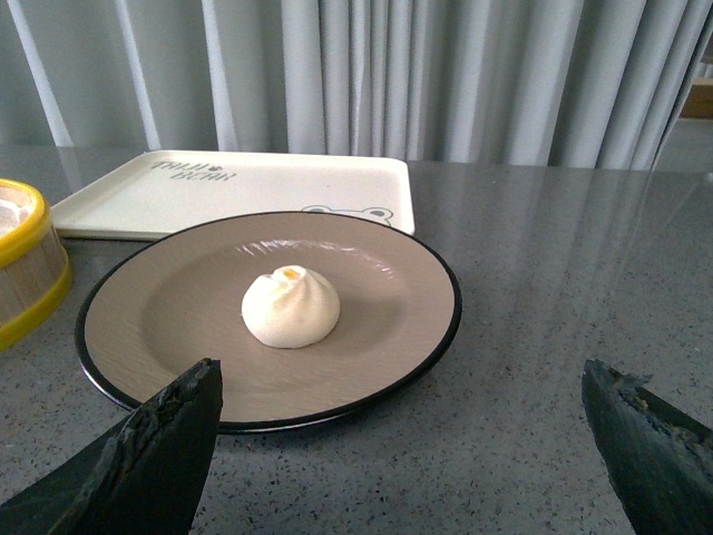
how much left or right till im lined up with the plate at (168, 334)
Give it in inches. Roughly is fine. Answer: 5 left
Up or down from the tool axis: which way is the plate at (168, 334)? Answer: down
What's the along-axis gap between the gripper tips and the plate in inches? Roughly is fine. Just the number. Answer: 5
